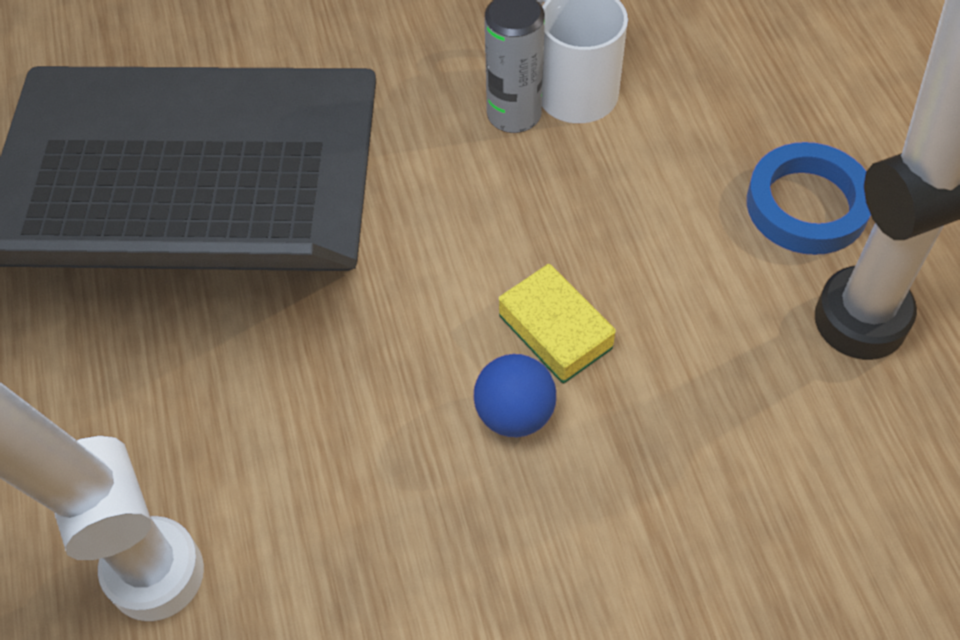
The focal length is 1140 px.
Q: As seen in the photo, which lies farther from the camera: the spot at pixel [308, 25] or the ball at [514, 395]?
A: It's the spot at pixel [308, 25].
Q: distance from camera to the sponge at [556, 323]?
A: 37.4 inches, roughly.
Q: What's the distance to the laptop at [187, 168] from the camera position?
A: I'd say 42.1 inches.
Q: Could you figure out which of the spot at pixel [108, 301] and the spot at pixel [474, 39] is farther away?
A: The spot at pixel [474, 39] is deeper.
Q: What's the depth to the spot at pixel [481, 23]?
A: The spot at pixel [481, 23] sits about 46.4 inches away.
Q: Is the spot at pixel [819, 449] at less than 50 inches from the camera? (Y/N)
A: Y
Q: distance camera the spot at pixel [535, 221]
A: Roughly 41.1 inches from the viewpoint.
Q: camera to the spot at pixel [846, 185] distance pls
A: Its depth is about 41.1 inches.
